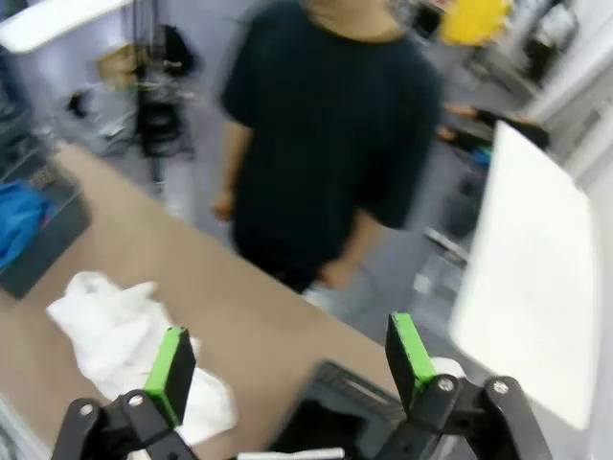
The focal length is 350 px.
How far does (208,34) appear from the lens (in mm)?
2752

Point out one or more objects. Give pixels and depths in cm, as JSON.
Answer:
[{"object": "white tops", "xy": [125, 335], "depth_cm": 55.0}]

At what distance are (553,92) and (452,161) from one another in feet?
4.805

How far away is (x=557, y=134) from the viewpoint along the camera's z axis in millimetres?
2627

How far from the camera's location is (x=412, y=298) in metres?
1.817

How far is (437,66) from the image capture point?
7.212ft

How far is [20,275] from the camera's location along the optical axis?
0.540 m

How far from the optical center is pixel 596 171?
1196 mm

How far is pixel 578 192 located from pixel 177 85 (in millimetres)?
2596

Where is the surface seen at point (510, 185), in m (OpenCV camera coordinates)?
(0.766, -0.203, 1.136)

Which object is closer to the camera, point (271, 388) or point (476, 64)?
point (271, 388)

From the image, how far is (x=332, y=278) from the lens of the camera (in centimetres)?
90.8

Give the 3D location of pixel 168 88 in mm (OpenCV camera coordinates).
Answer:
(-1000, -1089, 2210)

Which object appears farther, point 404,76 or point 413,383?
point 404,76

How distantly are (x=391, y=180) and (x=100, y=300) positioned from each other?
596 mm

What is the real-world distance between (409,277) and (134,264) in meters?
1.537

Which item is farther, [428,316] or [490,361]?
[428,316]

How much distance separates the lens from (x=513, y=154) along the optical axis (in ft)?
4.122
